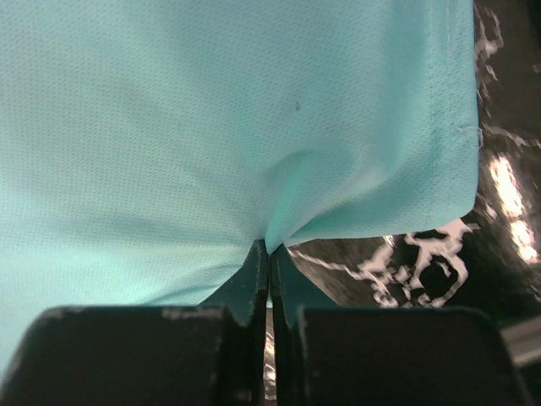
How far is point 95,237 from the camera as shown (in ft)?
0.465

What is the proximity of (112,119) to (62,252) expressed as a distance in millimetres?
69

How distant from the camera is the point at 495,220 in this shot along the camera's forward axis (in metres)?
0.150

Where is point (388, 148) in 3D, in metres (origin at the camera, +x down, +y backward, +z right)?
(-0.022, -0.127, 0.044)

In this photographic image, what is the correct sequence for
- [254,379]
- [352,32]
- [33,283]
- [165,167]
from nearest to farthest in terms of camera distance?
[254,379] → [352,32] → [165,167] → [33,283]

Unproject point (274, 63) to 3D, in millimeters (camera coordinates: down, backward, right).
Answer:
(-48, -110, 0)

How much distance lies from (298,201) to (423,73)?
64 mm

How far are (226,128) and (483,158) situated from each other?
0.340ft

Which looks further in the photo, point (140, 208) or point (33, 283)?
point (33, 283)

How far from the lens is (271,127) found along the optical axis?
121mm

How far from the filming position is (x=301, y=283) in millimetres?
95

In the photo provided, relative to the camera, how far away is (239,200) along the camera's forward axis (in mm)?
136

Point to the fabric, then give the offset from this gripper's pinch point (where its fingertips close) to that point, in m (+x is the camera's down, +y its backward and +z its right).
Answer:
[237, 110], offset (-0.054, 0.031, -0.011)

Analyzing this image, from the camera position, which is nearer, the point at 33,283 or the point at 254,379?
the point at 254,379

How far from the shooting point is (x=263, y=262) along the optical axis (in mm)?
115

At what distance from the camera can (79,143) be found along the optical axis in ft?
0.401

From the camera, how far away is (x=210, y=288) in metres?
0.158
